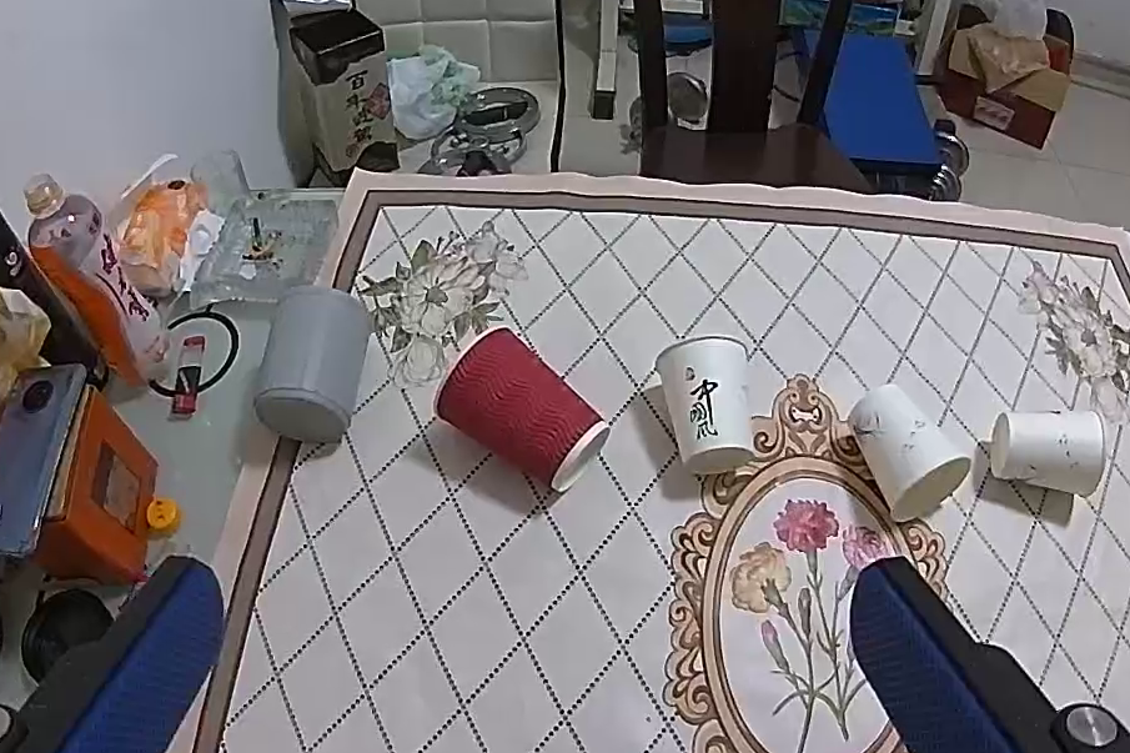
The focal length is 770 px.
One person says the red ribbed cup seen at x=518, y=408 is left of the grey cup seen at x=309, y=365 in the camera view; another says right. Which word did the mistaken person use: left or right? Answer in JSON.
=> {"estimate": "left"}
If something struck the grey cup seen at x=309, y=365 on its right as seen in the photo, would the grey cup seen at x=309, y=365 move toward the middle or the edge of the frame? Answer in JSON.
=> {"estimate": "the edge"}
